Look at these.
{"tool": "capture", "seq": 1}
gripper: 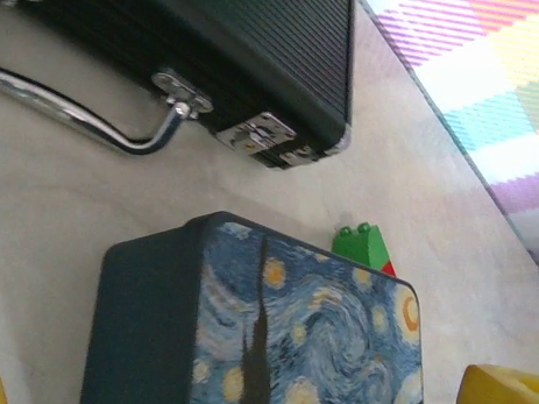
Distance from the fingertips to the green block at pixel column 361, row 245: twenty-six centimetres.
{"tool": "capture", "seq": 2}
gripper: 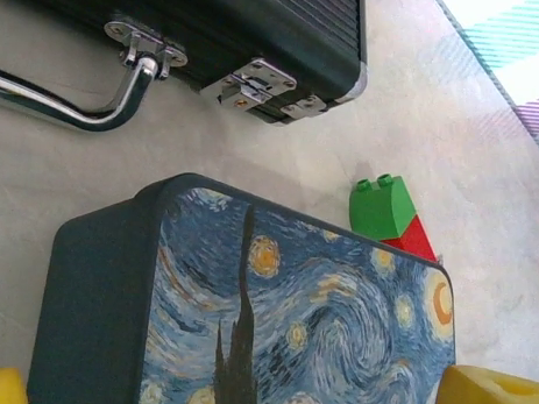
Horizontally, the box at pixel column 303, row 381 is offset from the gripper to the right.
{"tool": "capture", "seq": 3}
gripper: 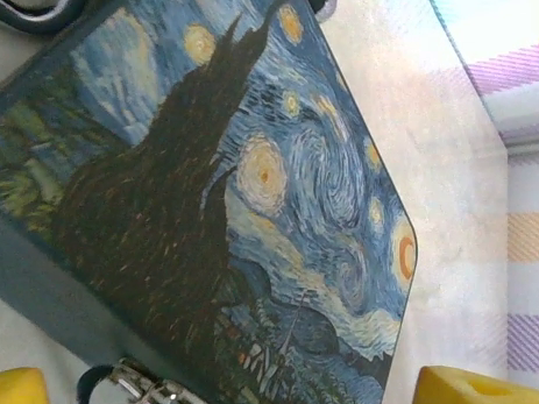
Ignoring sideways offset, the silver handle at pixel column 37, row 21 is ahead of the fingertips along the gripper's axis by ten centimetres.
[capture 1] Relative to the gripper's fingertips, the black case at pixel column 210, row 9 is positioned one centimetre to the left, seven centimetres up and fifteen centimetres forward.
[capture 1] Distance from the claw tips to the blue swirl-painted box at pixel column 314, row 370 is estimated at eleven centimetres.
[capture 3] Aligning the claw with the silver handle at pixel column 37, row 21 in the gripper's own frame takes six centimetres to the left and seven centimetres up.
